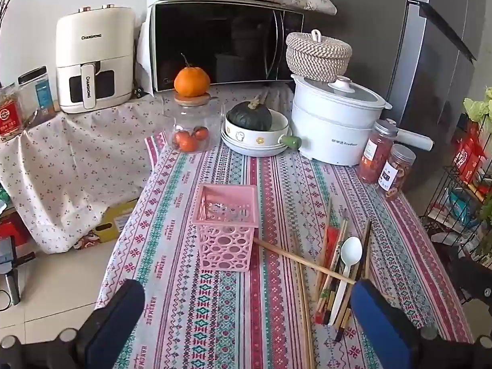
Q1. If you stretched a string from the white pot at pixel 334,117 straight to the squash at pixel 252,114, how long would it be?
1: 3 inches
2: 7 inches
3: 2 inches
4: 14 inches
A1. 2

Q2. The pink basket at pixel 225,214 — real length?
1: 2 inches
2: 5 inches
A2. 2

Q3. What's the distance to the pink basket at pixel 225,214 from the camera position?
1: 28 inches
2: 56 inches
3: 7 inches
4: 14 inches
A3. 4

